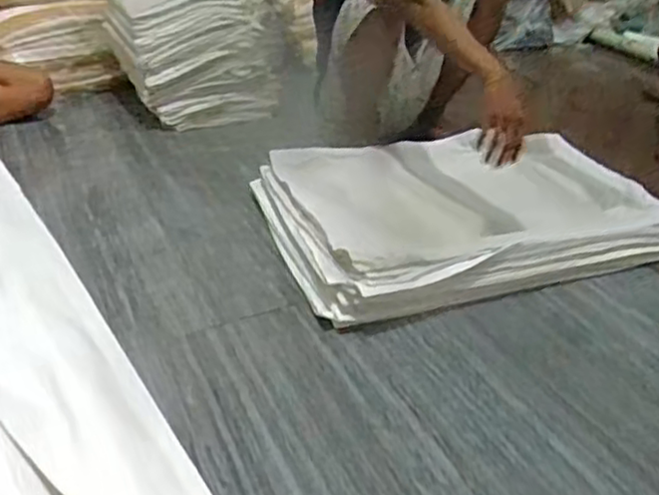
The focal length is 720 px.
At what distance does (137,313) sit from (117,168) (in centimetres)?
72.6

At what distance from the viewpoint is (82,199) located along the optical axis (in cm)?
166.4

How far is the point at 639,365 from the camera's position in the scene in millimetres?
1121

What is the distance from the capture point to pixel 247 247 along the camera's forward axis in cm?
146.8

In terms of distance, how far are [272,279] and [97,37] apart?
1.374m

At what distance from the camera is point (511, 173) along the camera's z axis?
164.9 centimetres

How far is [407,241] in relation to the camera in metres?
1.372

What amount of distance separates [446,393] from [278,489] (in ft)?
0.963

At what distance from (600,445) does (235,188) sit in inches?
41.92

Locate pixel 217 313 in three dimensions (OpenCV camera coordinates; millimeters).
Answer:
(-192, 114, 1256)

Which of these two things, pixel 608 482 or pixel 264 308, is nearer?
pixel 608 482

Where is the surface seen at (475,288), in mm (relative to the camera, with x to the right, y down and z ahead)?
(260, 74, 1277)

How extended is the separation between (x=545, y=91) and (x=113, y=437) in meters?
2.326

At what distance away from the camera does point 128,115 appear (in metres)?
2.260

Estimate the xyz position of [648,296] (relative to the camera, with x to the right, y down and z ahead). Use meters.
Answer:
(0.577, 0.089, 1.279)

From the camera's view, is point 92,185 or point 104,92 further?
point 104,92

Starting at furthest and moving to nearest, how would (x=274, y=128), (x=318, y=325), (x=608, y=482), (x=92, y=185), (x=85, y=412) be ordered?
(x=274, y=128) → (x=92, y=185) → (x=318, y=325) → (x=85, y=412) → (x=608, y=482)

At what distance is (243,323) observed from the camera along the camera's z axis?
122.4cm

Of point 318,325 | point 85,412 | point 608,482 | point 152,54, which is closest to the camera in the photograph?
point 608,482

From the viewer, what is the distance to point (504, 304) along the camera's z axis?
1268 mm

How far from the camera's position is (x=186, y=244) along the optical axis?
4.915 ft

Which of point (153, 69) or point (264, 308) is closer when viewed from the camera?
point (264, 308)

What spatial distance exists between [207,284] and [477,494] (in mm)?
654
